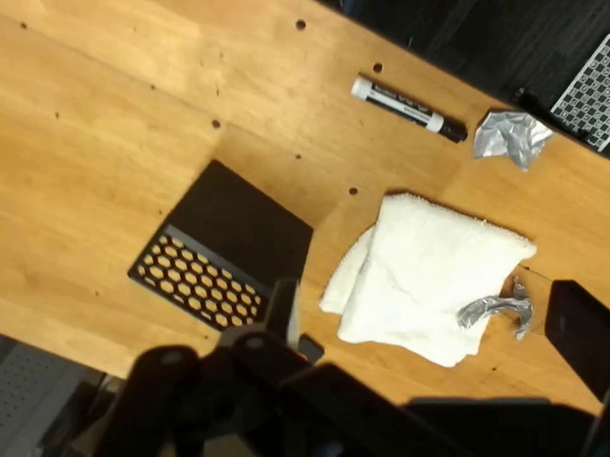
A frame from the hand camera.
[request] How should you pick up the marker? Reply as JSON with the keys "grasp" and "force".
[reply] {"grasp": "close the fingers across the middle of the barrel", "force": "gentle but firm"}
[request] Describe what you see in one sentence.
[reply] A wooden table seen from above holds a folded white cloth, crumpled pieces of silver foil, a marker and a flat black object with a honeycomb pattern of holes, with dark gripper parts at the bottom.
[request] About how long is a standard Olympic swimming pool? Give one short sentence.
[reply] An Olympic swimming pool is 50 metres long.
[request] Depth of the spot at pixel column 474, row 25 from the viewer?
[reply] About 46.8 inches.
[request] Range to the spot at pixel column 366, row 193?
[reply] About 19.6 inches.
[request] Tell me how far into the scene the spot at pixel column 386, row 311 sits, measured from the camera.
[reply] About 22.0 inches.
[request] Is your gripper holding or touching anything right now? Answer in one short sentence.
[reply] I can't see anything clearly held in my gripper, though its dark parts hide some of the view.
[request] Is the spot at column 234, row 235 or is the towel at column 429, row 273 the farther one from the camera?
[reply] The towel.
